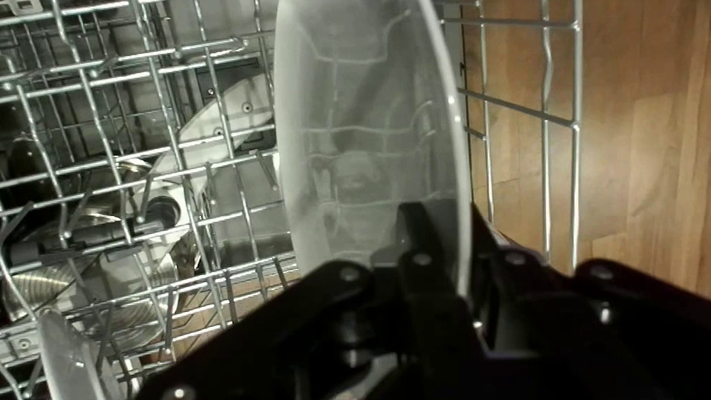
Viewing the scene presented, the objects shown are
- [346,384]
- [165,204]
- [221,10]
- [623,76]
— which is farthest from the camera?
[623,76]

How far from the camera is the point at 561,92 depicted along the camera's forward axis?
1138 millimetres

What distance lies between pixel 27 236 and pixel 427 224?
0.355m

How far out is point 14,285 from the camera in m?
0.366

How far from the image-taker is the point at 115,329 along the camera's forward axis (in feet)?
1.399

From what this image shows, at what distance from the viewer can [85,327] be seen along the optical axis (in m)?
0.405

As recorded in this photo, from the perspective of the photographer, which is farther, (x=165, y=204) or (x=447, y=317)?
(x=165, y=204)

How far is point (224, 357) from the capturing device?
94 mm

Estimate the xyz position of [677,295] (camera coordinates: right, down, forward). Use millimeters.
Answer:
(69, 21, 114)

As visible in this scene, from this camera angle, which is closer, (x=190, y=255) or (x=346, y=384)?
(x=346, y=384)

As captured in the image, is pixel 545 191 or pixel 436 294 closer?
pixel 436 294

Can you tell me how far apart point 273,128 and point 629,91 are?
1054 millimetres

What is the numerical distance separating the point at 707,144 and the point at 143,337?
54.99 inches

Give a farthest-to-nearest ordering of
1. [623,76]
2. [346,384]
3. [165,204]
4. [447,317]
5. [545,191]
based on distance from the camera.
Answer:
[623,76] → [165,204] → [545,191] → [346,384] → [447,317]

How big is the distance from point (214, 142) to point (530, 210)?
0.955m

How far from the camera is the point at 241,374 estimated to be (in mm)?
90

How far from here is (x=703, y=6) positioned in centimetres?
117.7

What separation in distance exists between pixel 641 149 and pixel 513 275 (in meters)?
1.317

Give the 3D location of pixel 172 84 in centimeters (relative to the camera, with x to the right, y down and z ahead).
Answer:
(-26.8, -17.0, 75.5)

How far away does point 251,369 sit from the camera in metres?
0.092

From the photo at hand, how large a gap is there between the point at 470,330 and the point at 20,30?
762 mm

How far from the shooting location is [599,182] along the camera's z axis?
1.256 m

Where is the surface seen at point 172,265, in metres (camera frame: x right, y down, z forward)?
(-0.165, 0.059, 0.470)
